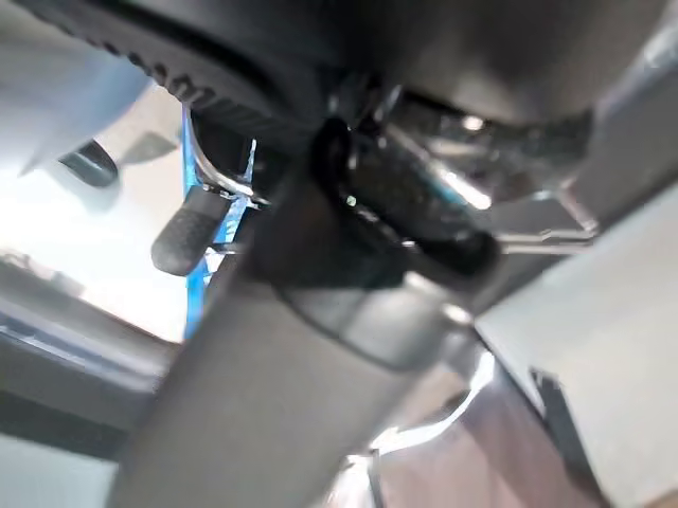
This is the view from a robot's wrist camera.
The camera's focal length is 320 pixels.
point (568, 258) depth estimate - 24.6 inches
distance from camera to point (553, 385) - 20.7 inches
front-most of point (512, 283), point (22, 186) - Point (22, 186)
